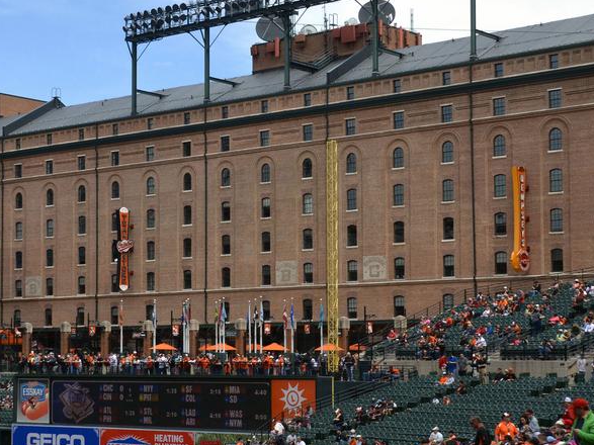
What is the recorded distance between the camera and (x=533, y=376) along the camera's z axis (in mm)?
45272

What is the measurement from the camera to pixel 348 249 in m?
76.7

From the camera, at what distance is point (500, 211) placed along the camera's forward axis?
7034 centimetres

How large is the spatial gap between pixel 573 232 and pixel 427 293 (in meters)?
10.8

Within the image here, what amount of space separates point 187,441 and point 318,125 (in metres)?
30.2

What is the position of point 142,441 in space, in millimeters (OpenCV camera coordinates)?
(-8189, 11590, 57558)

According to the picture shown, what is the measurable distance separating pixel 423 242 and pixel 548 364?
27626mm

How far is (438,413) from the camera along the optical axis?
4292cm

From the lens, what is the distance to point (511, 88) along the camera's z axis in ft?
230

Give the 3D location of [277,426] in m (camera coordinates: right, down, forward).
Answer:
(-0.83, 8.81, 47.20)

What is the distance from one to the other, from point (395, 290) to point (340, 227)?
6.28 metres

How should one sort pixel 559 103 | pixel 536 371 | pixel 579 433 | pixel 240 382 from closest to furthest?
pixel 579 433
pixel 536 371
pixel 240 382
pixel 559 103

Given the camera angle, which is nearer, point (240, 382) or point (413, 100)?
point (240, 382)

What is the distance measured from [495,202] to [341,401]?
2338 centimetres

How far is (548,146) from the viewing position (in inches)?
2696

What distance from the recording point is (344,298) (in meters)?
76.6

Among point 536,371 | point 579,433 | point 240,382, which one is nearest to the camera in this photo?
point 579,433

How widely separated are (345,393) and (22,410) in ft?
70.2

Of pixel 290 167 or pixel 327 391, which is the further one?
pixel 290 167

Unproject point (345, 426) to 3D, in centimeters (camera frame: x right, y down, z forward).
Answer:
(204, 854, 4582)

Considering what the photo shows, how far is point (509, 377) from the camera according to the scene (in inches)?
1771

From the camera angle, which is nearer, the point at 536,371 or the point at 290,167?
the point at 536,371

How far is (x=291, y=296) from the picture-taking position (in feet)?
259
